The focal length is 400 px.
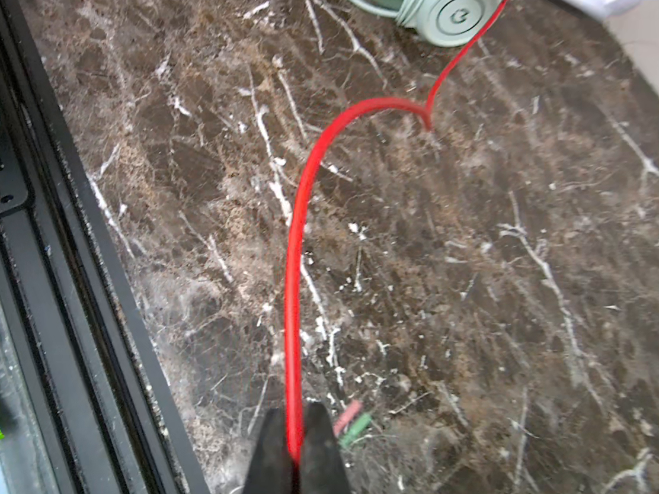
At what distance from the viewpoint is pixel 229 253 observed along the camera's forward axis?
0.38 metres

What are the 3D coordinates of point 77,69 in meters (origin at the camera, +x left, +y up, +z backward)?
(0.266, 0.175, -0.384)

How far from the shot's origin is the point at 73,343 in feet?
1.11

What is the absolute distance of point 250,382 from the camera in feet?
1.20

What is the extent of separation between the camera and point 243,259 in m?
0.39

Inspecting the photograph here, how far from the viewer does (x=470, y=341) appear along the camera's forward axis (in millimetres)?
423

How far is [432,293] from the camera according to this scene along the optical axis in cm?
42.4

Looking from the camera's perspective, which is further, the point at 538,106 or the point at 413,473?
the point at 538,106

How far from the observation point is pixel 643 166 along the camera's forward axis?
53.0cm

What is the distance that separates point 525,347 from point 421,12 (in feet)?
1.17

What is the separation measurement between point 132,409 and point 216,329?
0.303 feet

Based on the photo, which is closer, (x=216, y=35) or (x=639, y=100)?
(x=216, y=35)

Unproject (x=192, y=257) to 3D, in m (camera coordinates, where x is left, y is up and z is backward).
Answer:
(0.131, -0.009, -0.374)

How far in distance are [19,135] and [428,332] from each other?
0.44 metres

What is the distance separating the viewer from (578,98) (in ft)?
1.75

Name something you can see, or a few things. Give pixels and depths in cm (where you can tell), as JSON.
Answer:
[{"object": "red cable", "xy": [292, 280]}, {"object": "mint-green headset", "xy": [446, 6], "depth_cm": 43.5}]

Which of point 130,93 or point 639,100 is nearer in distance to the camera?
point 130,93

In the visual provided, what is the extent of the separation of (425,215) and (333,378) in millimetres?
186
